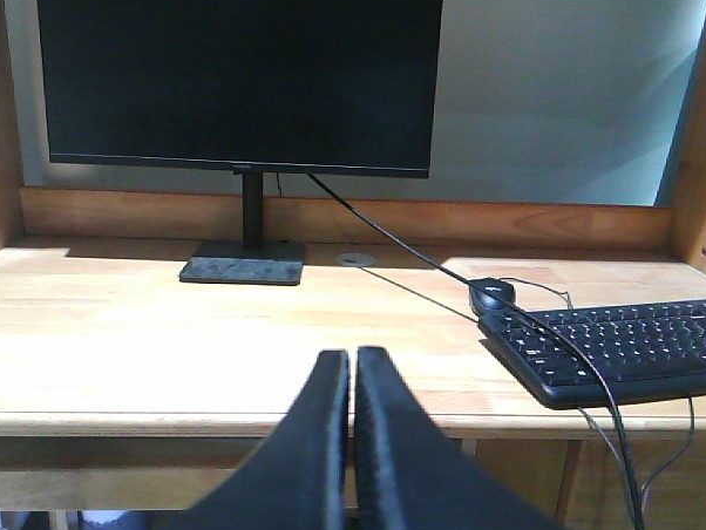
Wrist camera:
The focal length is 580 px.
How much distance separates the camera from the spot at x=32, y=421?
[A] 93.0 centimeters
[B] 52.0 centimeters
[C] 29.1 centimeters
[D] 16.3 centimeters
[B]
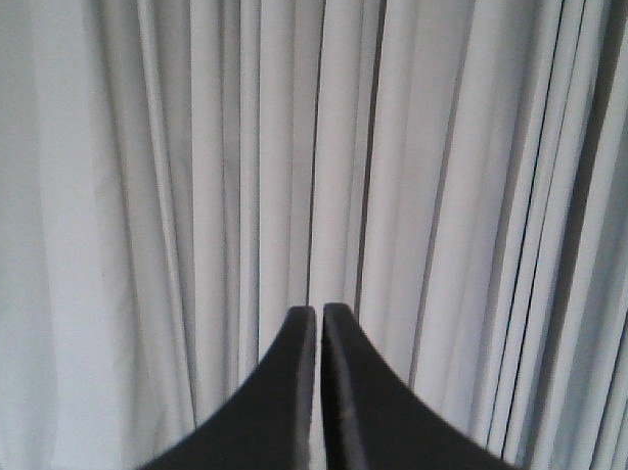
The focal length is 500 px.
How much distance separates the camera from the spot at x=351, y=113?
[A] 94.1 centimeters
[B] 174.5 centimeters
[A]
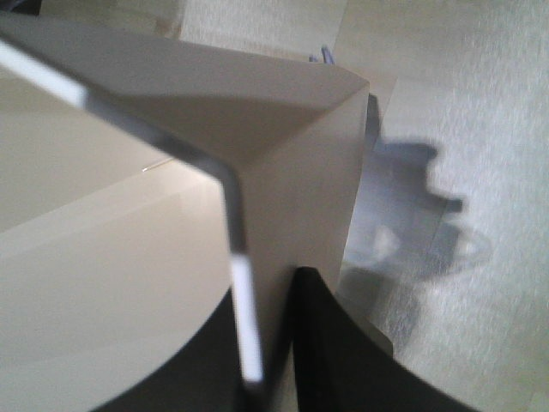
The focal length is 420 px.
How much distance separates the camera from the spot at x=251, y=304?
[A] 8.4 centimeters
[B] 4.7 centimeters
[A]
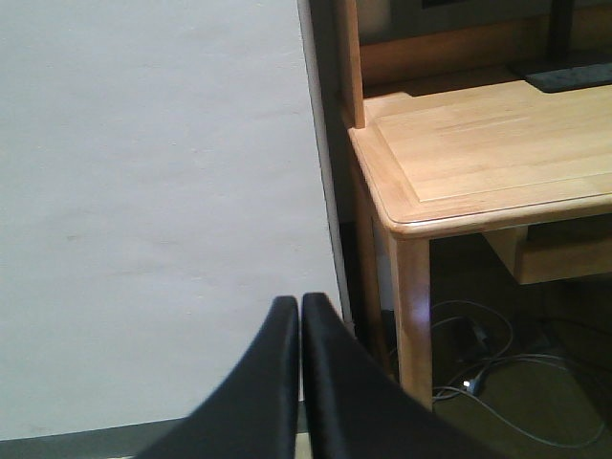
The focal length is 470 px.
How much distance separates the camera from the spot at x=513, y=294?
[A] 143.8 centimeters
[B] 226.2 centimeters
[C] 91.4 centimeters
[A]
